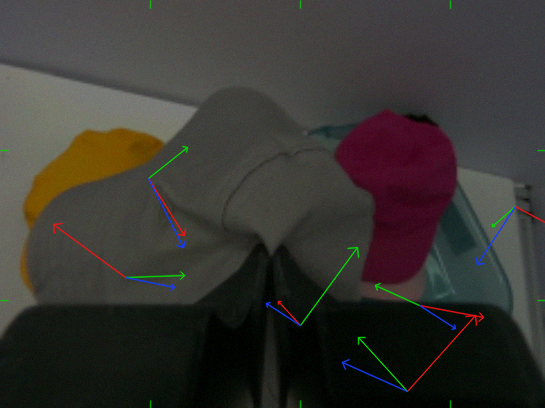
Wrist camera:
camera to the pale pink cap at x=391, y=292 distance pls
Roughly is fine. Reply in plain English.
0.49 meters, roughly.
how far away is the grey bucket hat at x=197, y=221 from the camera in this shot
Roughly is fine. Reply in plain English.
Close to 0.16 meters.
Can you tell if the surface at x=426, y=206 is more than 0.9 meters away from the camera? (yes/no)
No.
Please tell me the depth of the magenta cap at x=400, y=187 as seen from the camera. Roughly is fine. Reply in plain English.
Around 0.43 meters.
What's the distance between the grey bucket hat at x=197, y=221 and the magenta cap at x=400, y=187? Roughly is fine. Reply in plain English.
I get 0.34 meters.
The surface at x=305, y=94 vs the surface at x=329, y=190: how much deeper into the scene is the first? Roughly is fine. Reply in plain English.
I'd say 0.41 meters.
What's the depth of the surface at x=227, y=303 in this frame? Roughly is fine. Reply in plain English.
It's roughly 0.08 meters from the lens.
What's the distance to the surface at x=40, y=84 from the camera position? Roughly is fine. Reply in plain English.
Approximately 0.63 meters.
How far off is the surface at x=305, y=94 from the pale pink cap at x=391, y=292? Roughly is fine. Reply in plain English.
roughly 0.34 meters
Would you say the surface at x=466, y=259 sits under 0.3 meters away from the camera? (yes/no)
No.
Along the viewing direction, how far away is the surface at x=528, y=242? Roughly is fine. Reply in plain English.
Approximately 0.61 meters.
